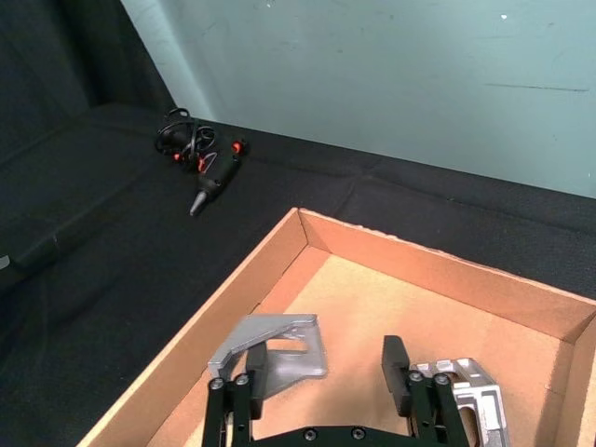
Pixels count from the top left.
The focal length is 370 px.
What's the 3D distance point (564,99) to point (425,145)?
=> 8.8 inches.
camera to point (242,157) distance pls
=> 17.0 inches.
Point (425,145) or point (564,99): which one is nearer the camera?
=> Point (564,99).
